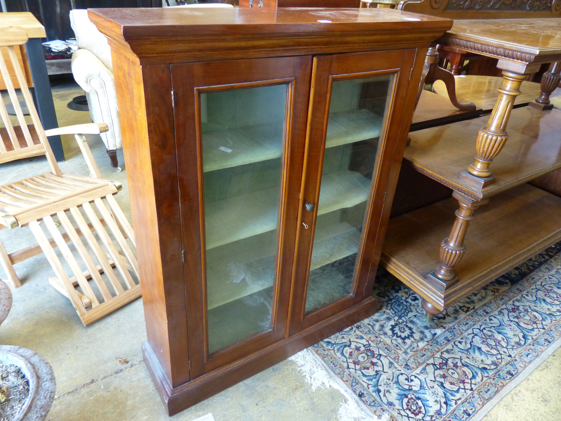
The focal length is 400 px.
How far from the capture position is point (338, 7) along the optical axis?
135 cm

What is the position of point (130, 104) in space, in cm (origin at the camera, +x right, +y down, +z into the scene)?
(-37, -26, 97)

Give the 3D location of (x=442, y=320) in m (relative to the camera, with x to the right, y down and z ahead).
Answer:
(0.75, 0.51, 1.84)

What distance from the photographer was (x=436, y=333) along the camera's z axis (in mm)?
1766

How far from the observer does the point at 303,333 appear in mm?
1590

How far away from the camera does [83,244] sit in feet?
6.66

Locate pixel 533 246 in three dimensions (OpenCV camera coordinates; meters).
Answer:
(1.26, 0.18, 1.96)

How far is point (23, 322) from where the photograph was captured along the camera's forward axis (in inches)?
66.2

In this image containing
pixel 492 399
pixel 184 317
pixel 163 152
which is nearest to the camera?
pixel 163 152

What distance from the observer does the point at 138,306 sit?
5.94ft

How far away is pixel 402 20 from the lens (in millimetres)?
1109

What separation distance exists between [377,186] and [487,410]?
92 cm

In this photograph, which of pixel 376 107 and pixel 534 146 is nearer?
pixel 376 107

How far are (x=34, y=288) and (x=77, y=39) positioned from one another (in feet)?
6.98

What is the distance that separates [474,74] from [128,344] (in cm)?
330

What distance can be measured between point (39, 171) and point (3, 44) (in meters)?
1.27

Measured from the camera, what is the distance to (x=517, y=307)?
6.37ft

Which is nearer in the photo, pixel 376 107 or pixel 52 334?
pixel 376 107

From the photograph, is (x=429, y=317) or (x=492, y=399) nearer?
(x=492, y=399)

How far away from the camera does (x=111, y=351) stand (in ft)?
5.19

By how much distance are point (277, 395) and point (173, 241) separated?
30.4 inches

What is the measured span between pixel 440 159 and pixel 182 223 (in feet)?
3.44

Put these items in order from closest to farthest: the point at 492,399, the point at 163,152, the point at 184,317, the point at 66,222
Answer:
the point at 163,152 < the point at 184,317 < the point at 492,399 < the point at 66,222
